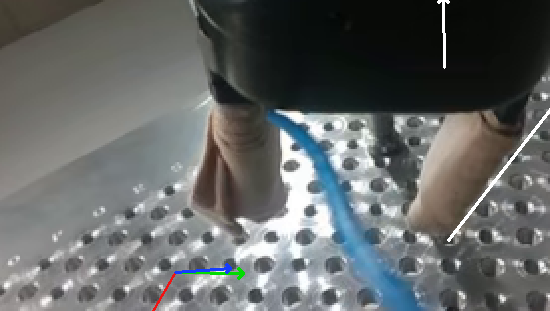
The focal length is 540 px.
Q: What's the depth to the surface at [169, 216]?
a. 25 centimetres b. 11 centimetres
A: a
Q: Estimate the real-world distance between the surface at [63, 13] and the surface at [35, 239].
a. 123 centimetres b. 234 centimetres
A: b
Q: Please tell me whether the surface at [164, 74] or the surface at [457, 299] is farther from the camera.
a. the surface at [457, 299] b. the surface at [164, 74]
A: b
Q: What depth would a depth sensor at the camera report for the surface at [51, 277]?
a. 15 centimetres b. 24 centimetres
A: b
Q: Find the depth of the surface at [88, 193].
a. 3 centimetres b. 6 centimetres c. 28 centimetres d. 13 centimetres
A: c
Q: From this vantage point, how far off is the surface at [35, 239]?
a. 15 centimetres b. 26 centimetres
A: b
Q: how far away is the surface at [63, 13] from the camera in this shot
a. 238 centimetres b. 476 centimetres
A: a
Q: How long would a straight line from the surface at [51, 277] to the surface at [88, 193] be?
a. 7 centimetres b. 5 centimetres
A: b
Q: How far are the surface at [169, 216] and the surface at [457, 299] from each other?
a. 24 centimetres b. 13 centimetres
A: b
